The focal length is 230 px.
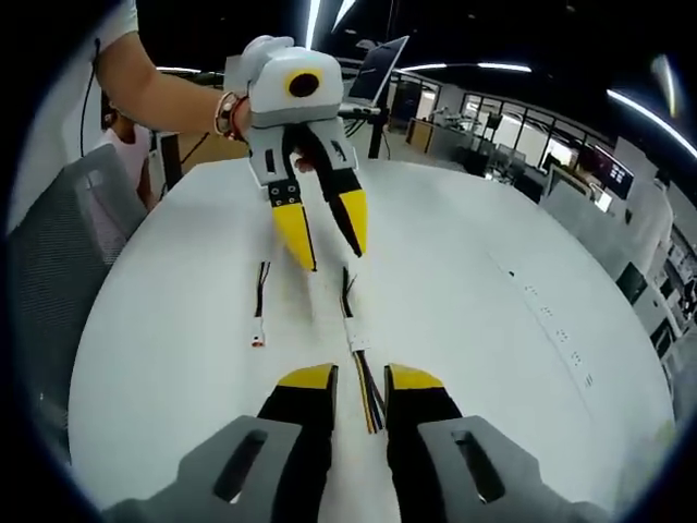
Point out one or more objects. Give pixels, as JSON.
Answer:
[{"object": "spare cable", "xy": [261, 304]}]

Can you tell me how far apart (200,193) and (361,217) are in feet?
1.214

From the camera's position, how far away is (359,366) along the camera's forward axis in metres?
0.166

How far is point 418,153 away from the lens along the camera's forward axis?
4.334 m

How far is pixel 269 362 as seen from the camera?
0.159 metres

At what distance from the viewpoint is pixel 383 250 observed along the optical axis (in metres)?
0.291

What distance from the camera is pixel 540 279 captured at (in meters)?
0.302

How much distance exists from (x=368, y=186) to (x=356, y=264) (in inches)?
9.60

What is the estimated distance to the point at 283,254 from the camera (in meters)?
0.256

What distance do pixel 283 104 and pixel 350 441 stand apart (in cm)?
24.9

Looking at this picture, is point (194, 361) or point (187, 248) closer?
point (194, 361)

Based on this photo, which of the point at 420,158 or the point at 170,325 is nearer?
the point at 170,325

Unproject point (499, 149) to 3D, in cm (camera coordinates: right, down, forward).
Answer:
(327.7, -264.7, 407.3)

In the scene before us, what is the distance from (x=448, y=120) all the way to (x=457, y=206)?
524.8cm

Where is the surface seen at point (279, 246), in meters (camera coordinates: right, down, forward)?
(-0.094, -0.022, 0.267)

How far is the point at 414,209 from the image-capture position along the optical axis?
1.308 feet

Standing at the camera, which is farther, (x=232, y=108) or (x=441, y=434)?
(x=232, y=108)

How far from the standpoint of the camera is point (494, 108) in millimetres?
4254
